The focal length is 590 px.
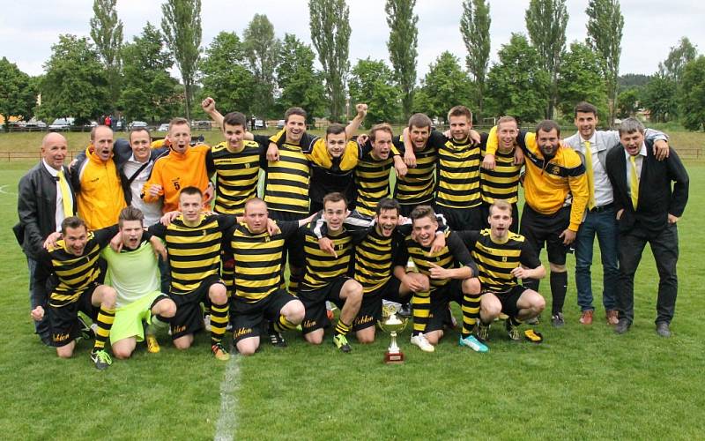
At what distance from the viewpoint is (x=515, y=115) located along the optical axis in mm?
43688

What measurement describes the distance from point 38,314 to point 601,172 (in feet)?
16.5

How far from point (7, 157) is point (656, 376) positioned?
132 feet

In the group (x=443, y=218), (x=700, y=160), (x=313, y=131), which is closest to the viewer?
(x=443, y=218)

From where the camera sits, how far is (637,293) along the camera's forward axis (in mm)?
6746

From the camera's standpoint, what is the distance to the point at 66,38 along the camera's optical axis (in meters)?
49.8

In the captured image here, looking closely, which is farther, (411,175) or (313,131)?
(313,131)

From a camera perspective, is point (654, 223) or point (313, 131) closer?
point (654, 223)

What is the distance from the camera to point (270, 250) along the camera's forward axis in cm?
508

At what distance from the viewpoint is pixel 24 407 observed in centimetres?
386

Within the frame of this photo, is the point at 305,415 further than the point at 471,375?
No

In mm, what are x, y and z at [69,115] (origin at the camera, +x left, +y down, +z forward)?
(22890, -8508, 47719)

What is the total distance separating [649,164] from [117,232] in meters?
4.64

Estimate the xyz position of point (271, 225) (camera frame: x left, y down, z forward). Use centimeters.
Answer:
(69, 4, 507)

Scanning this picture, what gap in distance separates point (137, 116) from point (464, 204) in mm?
47371

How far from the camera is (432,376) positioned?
433 cm

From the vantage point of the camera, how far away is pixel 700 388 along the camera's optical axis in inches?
160

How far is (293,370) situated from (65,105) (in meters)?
49.7

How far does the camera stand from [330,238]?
203 inches

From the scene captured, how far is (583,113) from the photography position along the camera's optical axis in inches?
213

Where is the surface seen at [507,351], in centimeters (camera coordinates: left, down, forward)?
(-128, 108, 488)

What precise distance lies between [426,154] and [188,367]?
2.84 metres

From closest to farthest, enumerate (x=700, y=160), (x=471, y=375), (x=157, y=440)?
(x=157, y=440), (x=471, y=375), (x=700, y=160)
